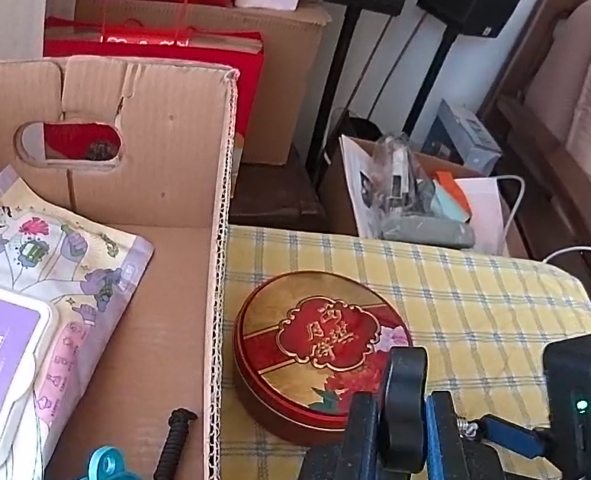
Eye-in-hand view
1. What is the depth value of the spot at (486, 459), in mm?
About 86 millimetres.
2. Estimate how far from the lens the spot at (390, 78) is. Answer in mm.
Maybe 1065 millimetres.
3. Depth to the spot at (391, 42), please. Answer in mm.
Close to 1004 millimetres.
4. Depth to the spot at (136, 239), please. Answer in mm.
It's roughly 354 millimetres from the lens.
